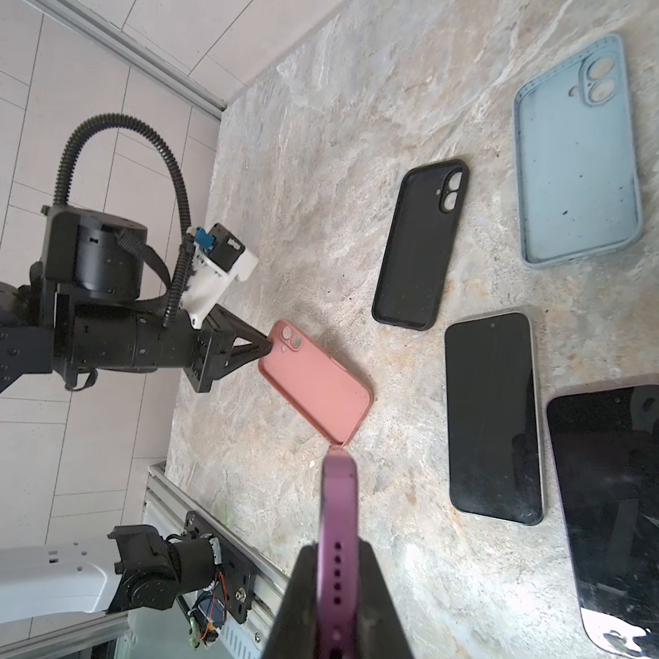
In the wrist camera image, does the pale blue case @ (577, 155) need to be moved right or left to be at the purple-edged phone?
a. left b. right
a
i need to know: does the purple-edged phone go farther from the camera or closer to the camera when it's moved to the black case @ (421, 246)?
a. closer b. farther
b
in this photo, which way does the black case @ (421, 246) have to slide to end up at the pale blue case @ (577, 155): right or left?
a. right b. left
a
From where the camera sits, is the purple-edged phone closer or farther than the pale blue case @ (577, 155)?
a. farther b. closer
b
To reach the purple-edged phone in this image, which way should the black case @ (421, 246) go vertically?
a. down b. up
a
